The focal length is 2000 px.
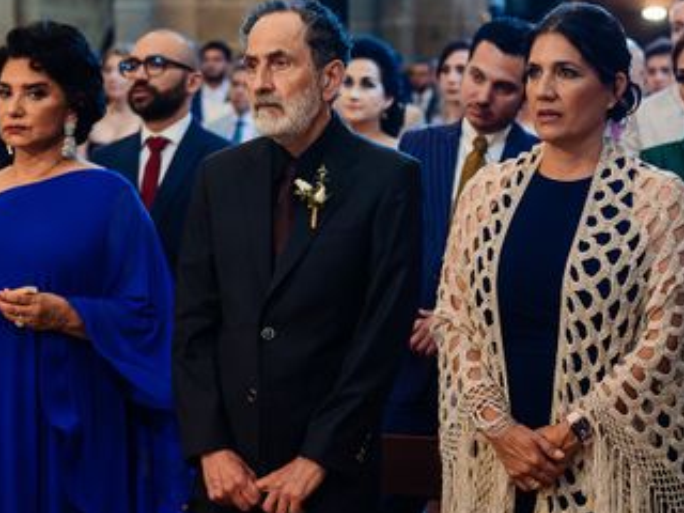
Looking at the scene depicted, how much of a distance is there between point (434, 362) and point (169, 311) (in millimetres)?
1096

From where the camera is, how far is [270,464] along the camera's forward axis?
3920mm

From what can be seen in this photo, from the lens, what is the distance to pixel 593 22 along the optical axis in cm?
380

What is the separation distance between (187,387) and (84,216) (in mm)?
521

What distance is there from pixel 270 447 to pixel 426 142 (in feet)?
6.11

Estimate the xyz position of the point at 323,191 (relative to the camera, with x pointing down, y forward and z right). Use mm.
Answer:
(-130, 3995, -36)

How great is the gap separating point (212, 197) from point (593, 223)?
0.83 meters

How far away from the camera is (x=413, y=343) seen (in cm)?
525

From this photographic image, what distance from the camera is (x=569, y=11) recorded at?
3.82 meters

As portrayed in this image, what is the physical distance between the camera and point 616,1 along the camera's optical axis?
26584 millimetres

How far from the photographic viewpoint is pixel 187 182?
5.70 m

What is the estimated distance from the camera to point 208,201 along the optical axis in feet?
13.4

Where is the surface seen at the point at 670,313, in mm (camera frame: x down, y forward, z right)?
(103, 3654, 600)

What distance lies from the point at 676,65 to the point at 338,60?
138 centimetres

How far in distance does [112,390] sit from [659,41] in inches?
170

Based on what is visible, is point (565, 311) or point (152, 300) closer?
point (565, 311)

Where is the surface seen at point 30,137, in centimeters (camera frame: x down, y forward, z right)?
(-25, 429, -67)

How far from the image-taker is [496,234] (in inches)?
148

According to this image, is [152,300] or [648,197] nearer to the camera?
[648,197]

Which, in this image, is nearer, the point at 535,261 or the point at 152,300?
the point at 535,261

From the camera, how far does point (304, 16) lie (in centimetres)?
408
